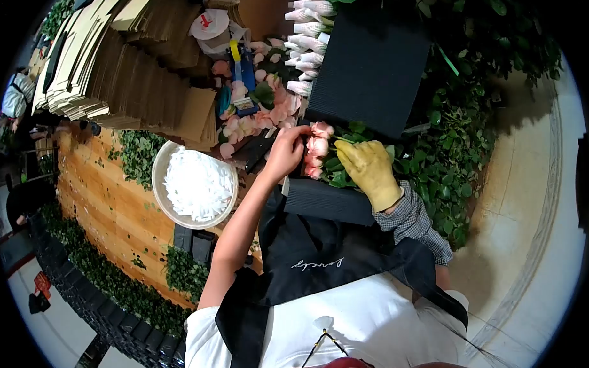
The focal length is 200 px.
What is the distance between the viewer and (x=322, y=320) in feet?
0.646

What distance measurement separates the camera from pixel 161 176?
42.63 inches

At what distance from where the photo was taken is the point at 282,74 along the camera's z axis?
1.631ft

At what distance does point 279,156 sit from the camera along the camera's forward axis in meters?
0.420

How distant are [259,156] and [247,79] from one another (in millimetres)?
222

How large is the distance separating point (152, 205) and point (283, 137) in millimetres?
1688

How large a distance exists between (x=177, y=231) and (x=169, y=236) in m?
0.270

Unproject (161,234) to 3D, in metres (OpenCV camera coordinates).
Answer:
(-1.235, 0.476, 1.481)

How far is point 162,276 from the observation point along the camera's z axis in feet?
4.910

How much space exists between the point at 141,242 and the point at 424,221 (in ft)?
7.200

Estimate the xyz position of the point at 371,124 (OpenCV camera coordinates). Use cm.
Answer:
(15.9, -12.1, 36.8)

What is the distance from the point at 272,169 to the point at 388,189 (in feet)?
0.793

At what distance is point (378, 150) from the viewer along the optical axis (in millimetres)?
342

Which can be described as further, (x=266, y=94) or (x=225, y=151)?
(x=225, y=151)

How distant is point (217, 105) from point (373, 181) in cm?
47.1

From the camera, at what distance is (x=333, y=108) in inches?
13.76

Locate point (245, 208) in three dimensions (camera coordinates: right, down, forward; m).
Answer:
(-0.105, 0.052, 0.411)

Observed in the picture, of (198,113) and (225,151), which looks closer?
(198,113)

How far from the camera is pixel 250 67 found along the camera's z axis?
18.72 inches

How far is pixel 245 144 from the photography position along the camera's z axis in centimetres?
54.0
